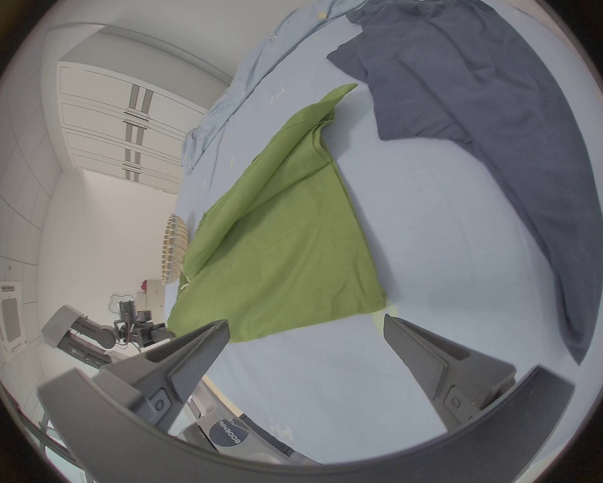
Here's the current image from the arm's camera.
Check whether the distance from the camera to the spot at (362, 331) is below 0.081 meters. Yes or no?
No
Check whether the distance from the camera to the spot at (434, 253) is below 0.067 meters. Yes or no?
No
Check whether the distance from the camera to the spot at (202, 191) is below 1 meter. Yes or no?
Yes
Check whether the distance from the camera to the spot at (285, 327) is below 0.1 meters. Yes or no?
No
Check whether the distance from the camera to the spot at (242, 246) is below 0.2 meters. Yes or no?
No
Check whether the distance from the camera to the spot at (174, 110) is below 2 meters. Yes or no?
Yes
